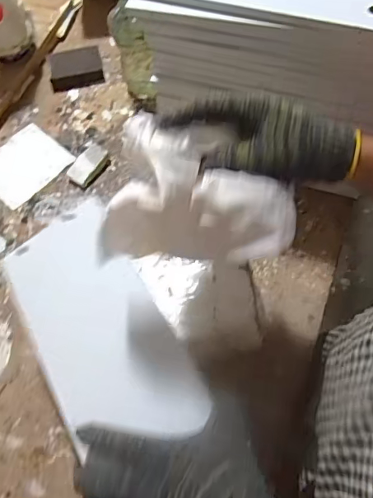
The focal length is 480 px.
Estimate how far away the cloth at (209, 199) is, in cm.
38.9
